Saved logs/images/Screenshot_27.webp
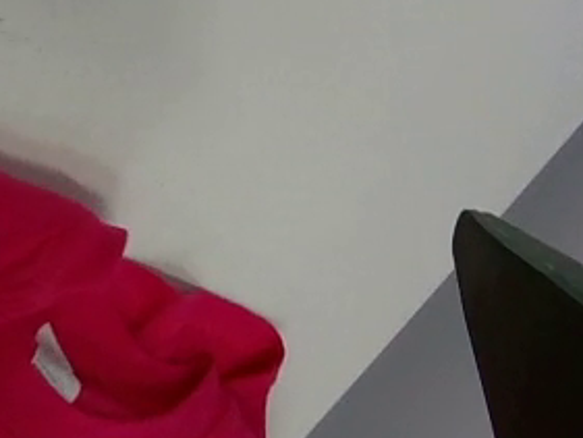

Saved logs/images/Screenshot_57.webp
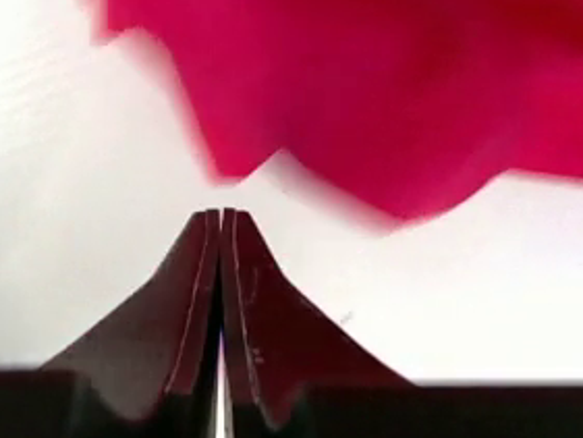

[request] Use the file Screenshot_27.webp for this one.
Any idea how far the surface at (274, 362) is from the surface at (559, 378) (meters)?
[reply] About 0.299 meters.
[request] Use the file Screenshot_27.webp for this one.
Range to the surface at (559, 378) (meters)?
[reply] About 0.109 meters.
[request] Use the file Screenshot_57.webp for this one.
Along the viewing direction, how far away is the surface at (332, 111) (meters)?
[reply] About 0.199 meters.
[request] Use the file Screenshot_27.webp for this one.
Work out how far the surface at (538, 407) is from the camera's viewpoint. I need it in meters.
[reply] About 0.117 meters.
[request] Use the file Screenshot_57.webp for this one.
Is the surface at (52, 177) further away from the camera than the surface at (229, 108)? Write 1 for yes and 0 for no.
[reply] 1
